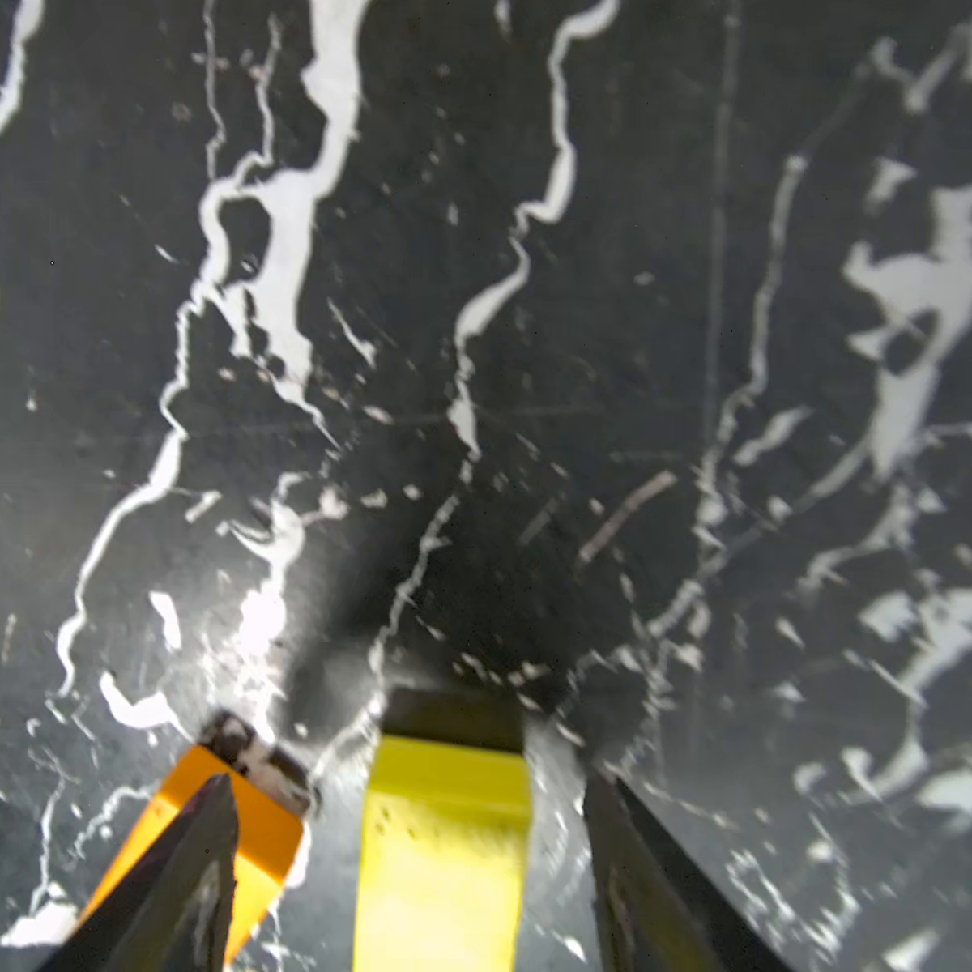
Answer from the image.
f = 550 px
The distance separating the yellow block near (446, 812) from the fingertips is 8mm.
